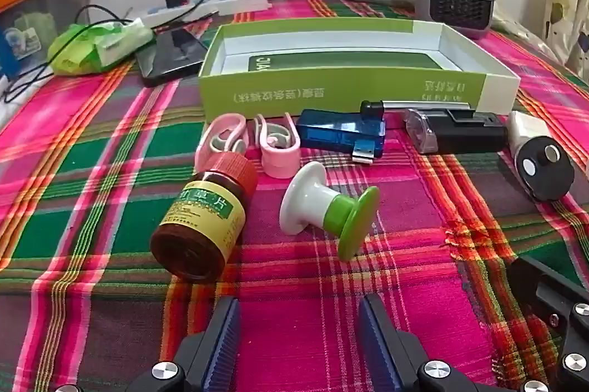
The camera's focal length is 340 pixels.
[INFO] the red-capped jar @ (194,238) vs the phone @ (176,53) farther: the phone
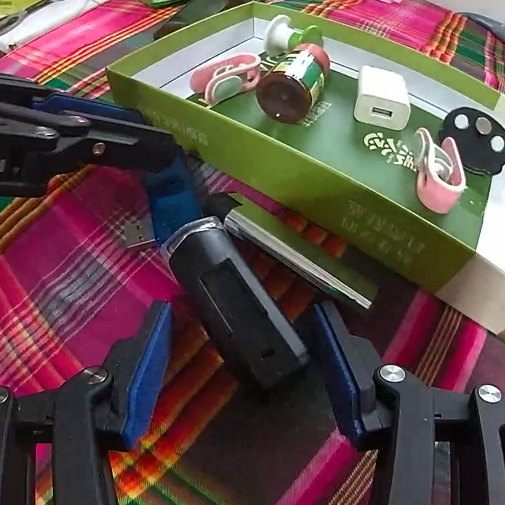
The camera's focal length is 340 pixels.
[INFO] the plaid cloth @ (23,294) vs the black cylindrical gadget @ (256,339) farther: the plaid cloth
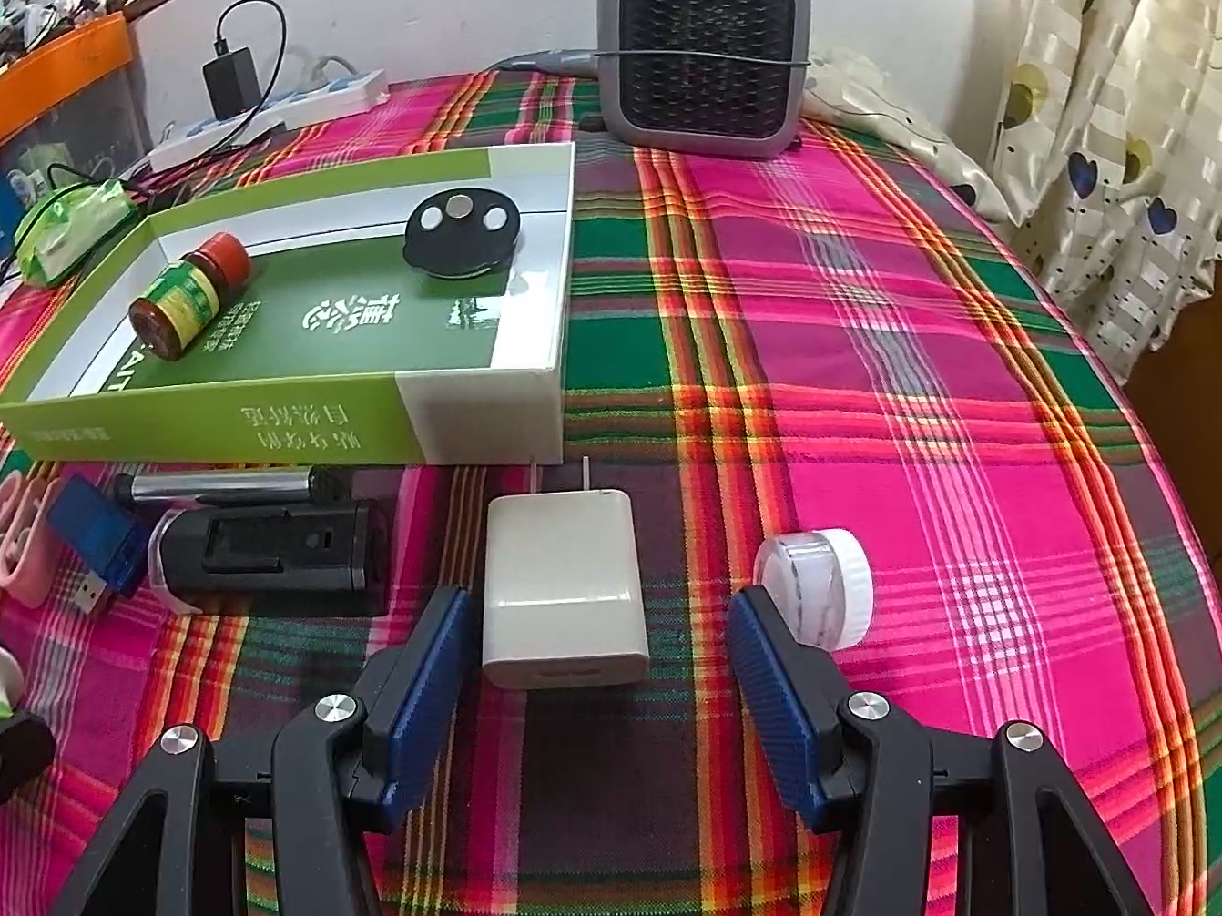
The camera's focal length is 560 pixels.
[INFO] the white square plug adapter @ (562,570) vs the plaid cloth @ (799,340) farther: the plaid cloth
